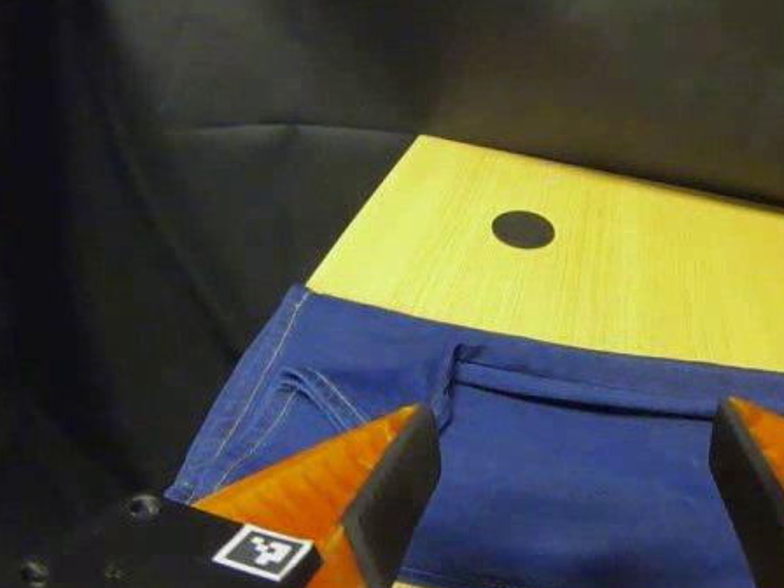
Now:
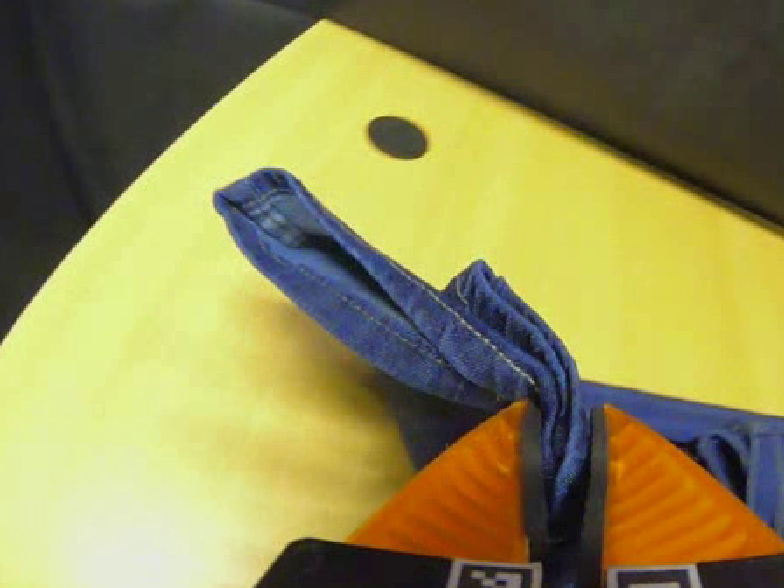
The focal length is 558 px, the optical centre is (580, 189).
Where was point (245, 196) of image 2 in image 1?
moved
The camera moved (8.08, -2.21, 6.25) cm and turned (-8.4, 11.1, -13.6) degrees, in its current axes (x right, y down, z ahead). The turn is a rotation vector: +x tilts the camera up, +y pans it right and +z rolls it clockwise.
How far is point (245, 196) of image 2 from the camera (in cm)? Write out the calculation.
In image 1: it moved, so can't triangulate
Depth ≈ 17.8 cm
